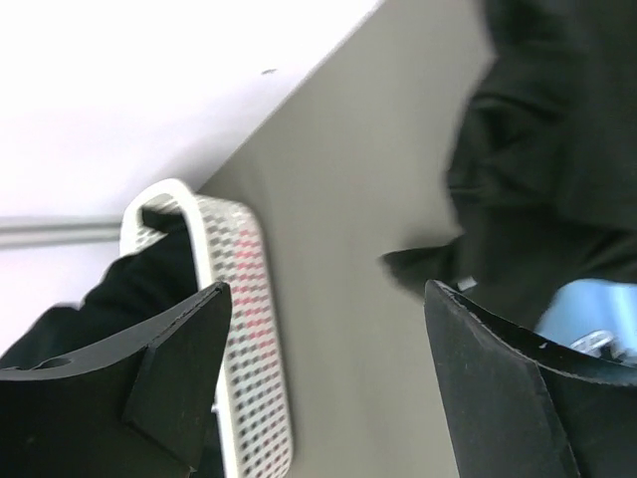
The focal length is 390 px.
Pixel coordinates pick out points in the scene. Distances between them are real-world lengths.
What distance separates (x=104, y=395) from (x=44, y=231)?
0.517 meters

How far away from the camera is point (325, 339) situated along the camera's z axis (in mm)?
358

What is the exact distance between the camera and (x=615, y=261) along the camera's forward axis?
16.6 cm

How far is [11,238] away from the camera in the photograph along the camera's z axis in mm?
456

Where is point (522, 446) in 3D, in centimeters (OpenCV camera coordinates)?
(3.9, 4.0, 7.5)

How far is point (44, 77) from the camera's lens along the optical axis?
268 millimetres

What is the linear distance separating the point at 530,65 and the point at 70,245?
54.6cm

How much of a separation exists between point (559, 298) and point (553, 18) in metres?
0.137

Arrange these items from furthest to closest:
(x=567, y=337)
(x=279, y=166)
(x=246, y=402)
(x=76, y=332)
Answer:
1. (x=279, y=166)
2. (x=246, y=402)
3. (x=76, y=332)
4. (x=567, y=337)

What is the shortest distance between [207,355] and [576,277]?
16.4 cm

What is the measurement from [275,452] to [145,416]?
334 millimetres

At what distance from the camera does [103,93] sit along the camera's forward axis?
29.9cm

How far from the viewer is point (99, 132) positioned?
1.128ft

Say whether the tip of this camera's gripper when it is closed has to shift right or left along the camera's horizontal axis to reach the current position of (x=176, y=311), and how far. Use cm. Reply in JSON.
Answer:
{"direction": "left", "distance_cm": 4.2}

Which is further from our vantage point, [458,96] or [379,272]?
[379,272]

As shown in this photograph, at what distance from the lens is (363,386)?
326 mm

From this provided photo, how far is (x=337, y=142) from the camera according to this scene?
12.87 inches

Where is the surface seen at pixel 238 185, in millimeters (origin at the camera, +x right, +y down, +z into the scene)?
(-98, -62, 448)

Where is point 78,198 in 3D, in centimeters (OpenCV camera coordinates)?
(-28.7, -4.8, 45.0)

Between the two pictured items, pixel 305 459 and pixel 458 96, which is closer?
pixel 458 96

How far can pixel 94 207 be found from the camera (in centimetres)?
48.4

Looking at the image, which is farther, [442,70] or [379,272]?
[379,272]

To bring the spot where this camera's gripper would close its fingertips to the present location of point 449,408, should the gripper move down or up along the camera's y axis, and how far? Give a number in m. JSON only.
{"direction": "down", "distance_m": 0.033}

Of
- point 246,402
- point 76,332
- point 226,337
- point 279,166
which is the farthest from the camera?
point 279,166

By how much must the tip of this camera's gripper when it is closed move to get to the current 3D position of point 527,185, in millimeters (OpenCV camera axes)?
(102, -46, 46)

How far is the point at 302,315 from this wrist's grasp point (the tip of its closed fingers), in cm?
23.8

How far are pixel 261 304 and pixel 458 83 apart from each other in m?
0.261
